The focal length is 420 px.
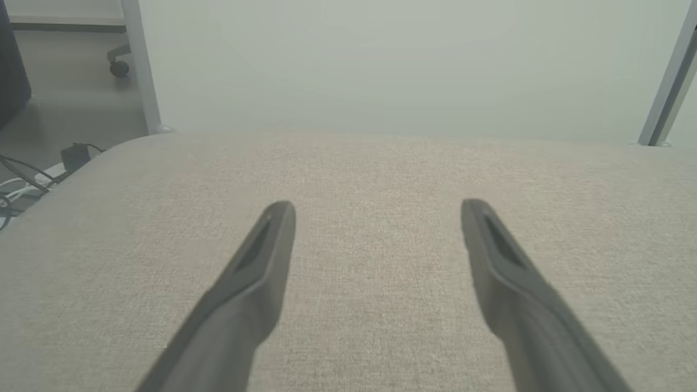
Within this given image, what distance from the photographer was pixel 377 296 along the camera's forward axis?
277 millimetres

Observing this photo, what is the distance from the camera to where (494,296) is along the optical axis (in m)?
0.079

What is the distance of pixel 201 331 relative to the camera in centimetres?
7.5

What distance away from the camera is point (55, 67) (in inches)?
79.26

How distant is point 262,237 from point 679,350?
0.887ft

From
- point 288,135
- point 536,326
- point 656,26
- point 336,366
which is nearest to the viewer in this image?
point 536,326

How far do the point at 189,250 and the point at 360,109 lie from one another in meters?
0.485

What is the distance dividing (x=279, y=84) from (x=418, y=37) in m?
0.249

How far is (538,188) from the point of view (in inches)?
14.83

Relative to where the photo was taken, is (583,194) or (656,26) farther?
(656,26)

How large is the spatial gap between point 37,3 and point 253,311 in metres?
3.008

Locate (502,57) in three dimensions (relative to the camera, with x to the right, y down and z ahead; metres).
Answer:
(0.264, -0.237, 0.689)

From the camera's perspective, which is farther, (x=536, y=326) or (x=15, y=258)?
(x=15, y=258)

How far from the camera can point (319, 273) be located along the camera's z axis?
0.967 ft

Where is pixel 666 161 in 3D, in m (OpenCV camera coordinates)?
(0.353, -0.037, 0.436)

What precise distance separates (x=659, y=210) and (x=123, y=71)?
6.912 feet

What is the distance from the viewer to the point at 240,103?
734 millimetres

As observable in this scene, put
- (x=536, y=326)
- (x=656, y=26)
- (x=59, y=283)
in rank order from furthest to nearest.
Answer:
(x=656, y=26) > (x=59, y=283) > (x=536, y=326)

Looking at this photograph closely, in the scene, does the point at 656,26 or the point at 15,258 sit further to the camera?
the point at 656,26

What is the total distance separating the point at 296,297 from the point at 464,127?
57.1 centimetres

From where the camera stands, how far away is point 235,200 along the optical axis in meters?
0.371

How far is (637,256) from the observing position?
0.984ft

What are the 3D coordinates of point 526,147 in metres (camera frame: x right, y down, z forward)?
(0.199, -0.054, 0.458)
